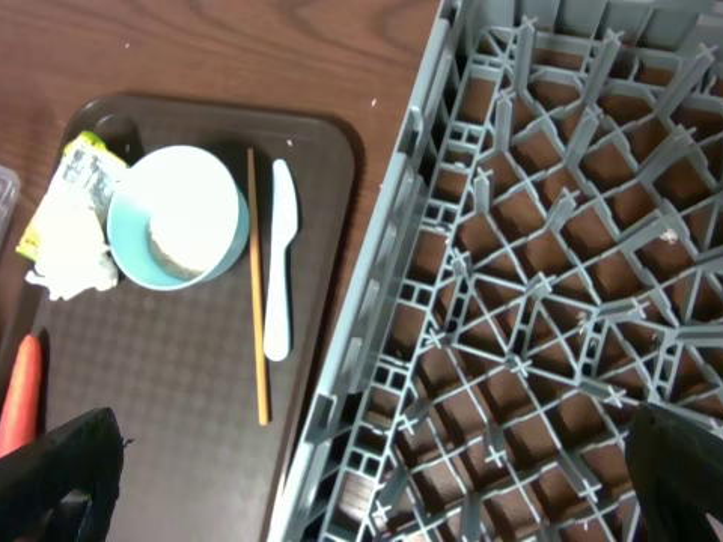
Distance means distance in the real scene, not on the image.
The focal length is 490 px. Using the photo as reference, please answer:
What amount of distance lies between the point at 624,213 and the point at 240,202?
29.7 centimetres

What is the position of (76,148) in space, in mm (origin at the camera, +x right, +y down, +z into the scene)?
(-250, -108, 434)

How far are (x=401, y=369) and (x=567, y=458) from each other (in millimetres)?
131

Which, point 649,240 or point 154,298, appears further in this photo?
point 154,298

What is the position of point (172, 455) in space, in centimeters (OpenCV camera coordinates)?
(-16.1, 15.7, 42.1)

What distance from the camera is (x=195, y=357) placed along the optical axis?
0.428 metres

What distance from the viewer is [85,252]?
17.12 inches

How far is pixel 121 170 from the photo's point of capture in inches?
18.13

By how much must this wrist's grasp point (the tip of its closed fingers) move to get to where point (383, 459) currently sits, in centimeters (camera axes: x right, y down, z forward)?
(1.4, 10.6, 26.9)

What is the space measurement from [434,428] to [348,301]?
5.21 inches

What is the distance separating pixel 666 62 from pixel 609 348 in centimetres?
22.0

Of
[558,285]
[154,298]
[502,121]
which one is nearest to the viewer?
[502,121]

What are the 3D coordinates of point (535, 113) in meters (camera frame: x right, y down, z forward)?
(0.137, -0.124, 0.378)

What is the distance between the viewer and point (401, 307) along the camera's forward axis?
386 mm

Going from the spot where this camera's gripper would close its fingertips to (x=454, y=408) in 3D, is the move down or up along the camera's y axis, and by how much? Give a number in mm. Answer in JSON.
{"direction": "down", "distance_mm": 70}

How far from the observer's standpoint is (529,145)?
383 mm

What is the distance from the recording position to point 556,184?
373 mm

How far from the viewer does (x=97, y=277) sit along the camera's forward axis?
1.449 ft

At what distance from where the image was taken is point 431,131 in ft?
1.164

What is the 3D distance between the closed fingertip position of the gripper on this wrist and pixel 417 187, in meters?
0.274

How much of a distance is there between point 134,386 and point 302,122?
0.277 metres

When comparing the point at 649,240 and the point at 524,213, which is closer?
the point at 649,240

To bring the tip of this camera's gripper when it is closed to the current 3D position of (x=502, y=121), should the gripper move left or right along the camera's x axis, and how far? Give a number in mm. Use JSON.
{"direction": "right", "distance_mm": 92}

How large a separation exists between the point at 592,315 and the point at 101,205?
1.411 feet

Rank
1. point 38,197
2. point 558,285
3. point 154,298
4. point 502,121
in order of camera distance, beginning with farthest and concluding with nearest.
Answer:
point 38,197
point 154,298
point 558,285
point 502,121

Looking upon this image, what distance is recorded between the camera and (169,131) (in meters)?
0.468

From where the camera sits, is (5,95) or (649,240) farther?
(5,95)
